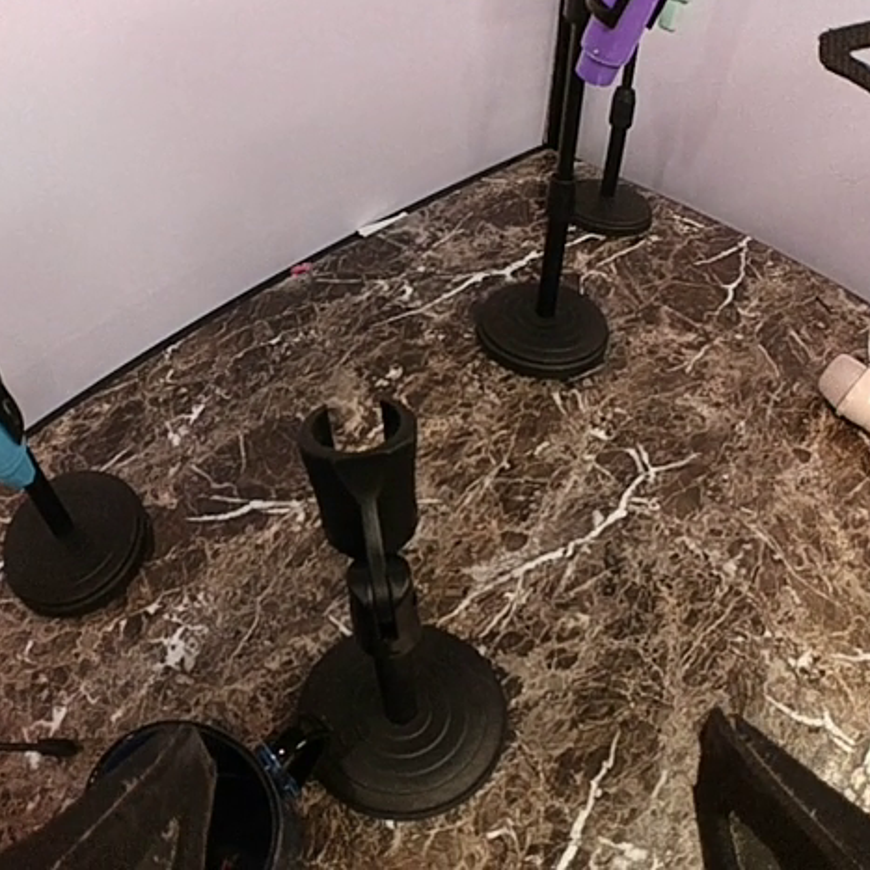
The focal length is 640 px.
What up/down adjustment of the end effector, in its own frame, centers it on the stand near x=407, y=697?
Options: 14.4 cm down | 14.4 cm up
14.4 cm down
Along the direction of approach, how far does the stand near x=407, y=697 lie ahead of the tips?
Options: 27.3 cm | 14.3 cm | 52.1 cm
14.3 cm
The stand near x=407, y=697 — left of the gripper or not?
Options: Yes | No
Yes
